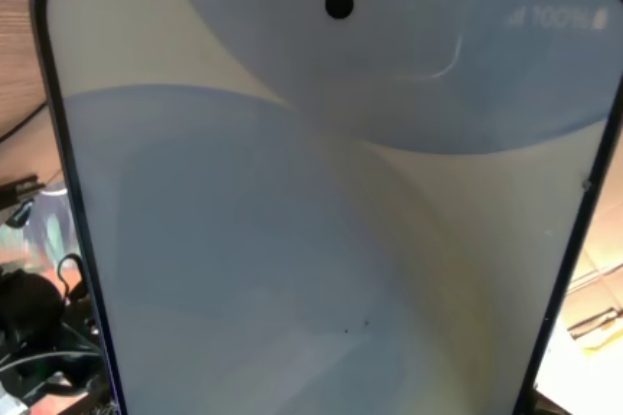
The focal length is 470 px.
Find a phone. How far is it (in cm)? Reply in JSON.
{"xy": [335, 141], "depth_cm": 6.3}
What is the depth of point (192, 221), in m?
0.068
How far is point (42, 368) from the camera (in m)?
0.457
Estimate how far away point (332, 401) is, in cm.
8.3
